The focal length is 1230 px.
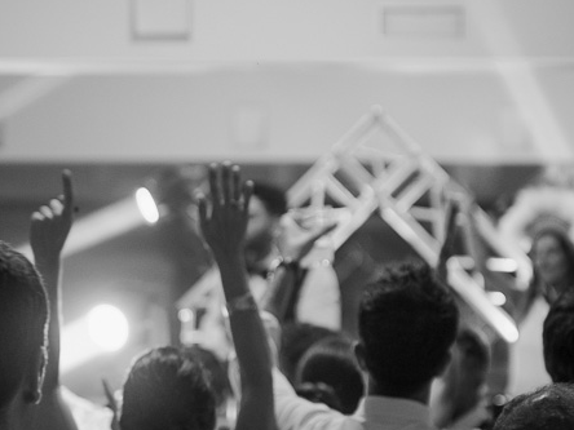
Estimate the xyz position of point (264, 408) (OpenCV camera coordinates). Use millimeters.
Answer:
(-38, 329, 2080)

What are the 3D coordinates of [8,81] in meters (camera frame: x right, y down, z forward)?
(-1.38, -0.66, 6.13)

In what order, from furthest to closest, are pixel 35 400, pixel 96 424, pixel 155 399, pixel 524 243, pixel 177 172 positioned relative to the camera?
pixel 524 243 > pixel 177 172 > pixel 96 424 > pixel 155 399 > pixel 35 400

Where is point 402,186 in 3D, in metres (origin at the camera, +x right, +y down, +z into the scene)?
(0.52, -0.13, 5.58)

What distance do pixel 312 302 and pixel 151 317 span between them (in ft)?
6.35

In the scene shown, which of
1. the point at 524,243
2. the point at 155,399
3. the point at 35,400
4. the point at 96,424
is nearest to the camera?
the point at 35,400

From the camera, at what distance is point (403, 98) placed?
19.8 ft

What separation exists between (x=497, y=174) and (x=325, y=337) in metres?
3.20

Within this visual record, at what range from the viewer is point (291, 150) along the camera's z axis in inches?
230

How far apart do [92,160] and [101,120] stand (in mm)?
203

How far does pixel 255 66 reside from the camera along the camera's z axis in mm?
4081

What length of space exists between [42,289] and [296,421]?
107 centimetres

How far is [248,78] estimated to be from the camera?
19.5 feet

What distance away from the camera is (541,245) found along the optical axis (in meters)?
3.57

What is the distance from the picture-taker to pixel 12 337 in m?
1.13

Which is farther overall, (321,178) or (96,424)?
(321,178)

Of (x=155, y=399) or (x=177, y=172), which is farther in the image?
(x=177, y=172)

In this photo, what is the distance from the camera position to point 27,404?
1.18m

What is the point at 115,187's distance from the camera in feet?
20.3

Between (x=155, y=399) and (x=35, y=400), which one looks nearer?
(x=35, y=400)

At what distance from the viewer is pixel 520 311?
14.1ft

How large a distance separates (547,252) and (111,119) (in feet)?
9.99

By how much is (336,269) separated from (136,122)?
51.4 inches
